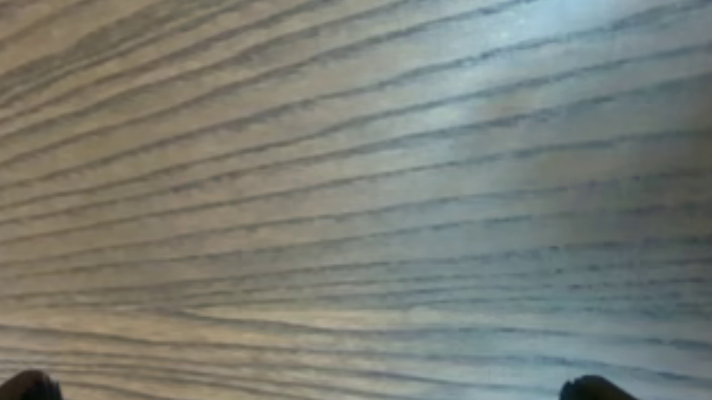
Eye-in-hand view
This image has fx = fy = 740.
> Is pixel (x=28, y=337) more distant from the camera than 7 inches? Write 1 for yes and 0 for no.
1
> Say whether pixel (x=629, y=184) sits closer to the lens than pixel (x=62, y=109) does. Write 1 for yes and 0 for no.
1
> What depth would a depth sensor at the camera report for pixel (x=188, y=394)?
~10.6 inches
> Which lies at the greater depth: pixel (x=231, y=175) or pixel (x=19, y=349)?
pixel (x=19, y=349)
